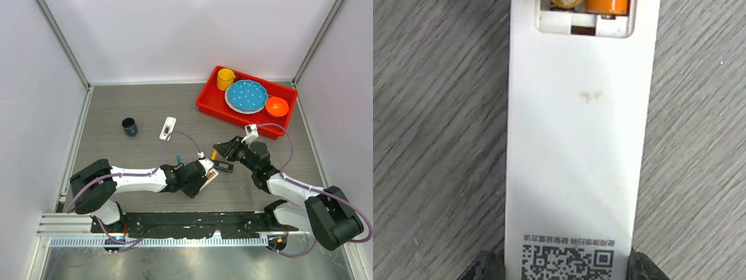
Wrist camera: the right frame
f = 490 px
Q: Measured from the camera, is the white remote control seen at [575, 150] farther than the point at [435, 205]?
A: no
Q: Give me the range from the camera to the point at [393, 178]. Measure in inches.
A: about 5.7 inches
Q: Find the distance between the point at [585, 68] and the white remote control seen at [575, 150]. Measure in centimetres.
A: about 2.0 centimetres
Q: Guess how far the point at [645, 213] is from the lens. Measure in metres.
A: about 0.153 metres
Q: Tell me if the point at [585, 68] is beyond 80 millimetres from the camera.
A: yes
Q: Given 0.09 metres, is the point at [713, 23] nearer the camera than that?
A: no
